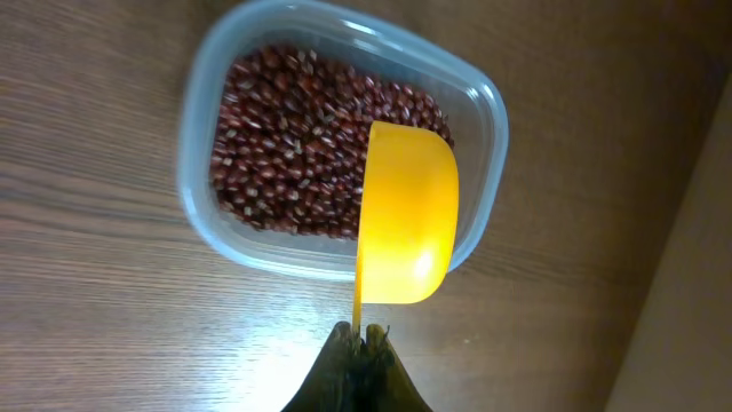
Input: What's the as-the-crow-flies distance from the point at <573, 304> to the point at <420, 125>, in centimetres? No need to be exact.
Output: Best guess: 30 cm.
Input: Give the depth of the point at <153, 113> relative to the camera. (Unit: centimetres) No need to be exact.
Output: 20 cm.
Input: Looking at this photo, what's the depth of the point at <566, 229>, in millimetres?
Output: That's 365 mm.
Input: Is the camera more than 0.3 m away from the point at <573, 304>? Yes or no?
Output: Yes.
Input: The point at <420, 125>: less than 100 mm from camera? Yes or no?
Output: No.
